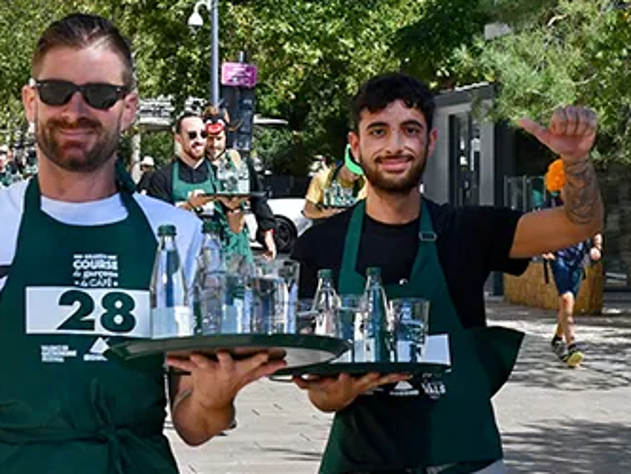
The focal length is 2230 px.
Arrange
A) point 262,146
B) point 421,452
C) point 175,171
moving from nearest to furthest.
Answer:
1. point 421,452
2. point 175,171
3. point 262,146

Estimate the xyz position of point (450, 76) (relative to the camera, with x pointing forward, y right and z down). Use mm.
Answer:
(43509, 2621, -3121)

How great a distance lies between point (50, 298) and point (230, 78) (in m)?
33.5

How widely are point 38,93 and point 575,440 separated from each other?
10.2 meters

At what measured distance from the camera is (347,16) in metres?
45.5

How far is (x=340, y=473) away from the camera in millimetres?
4883

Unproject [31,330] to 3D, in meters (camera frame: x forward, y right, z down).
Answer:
(3.96, -0.50, 0.17)

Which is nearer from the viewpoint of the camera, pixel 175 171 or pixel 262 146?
pixel 175 171

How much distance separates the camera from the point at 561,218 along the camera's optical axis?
4.94m

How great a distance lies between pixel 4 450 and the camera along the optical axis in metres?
3.94

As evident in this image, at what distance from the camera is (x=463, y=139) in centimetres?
3252

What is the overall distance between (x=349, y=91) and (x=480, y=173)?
48.9 feet

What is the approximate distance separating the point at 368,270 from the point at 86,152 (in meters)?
0.98

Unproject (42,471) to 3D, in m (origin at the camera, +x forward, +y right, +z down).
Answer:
(3.90, -0.47, 0.41)

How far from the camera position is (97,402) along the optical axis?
394 centimetres

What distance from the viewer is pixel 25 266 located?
4.01 meters

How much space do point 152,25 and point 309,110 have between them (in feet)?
27.4

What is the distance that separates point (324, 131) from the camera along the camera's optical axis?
2151 inches

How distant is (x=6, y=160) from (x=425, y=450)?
4209 cm

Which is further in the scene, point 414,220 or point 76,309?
point 414,220

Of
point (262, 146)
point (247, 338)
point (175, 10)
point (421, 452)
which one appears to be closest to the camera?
point (247, 338)

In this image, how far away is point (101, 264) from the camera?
4.03 meters

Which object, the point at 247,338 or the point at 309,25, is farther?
the point at 309,25
